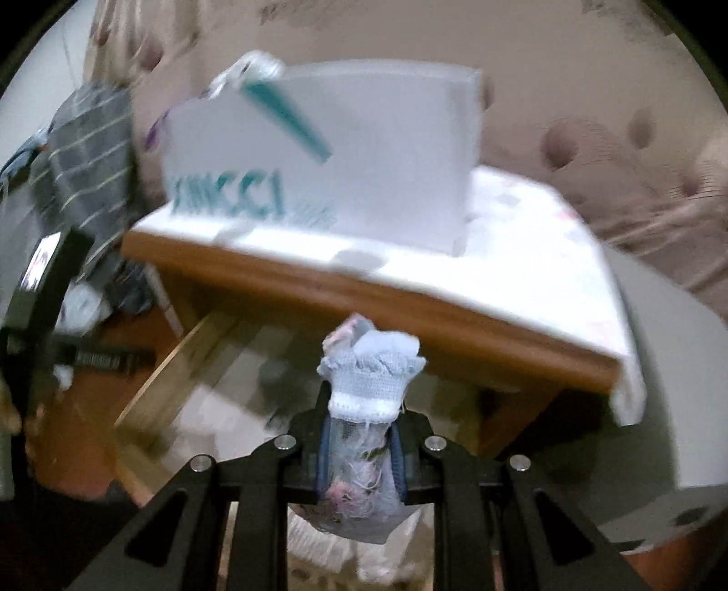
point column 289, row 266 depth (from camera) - 16 centimetres
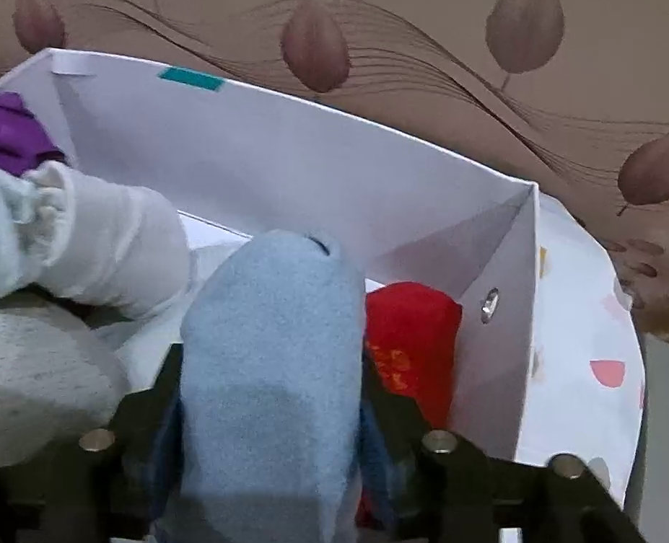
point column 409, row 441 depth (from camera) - 9 centimetres
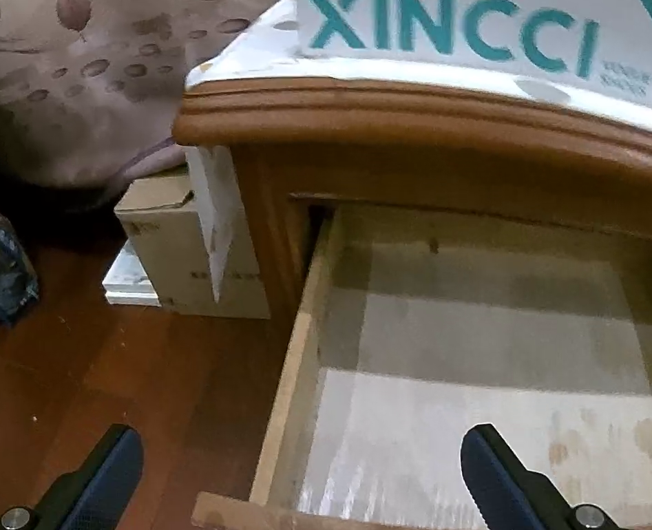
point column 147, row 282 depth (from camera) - 72 centimetres
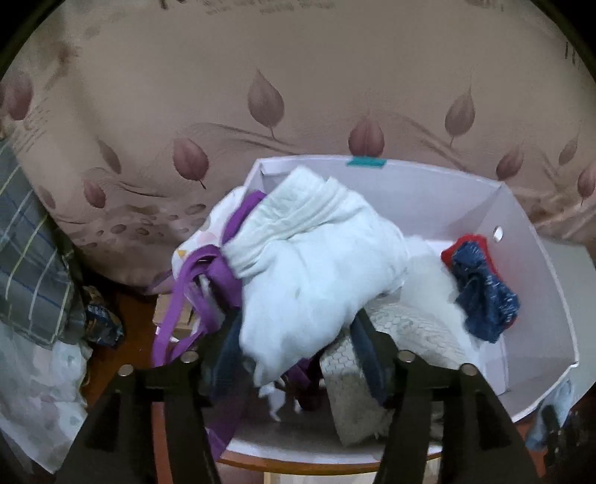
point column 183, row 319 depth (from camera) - 49 centimetres
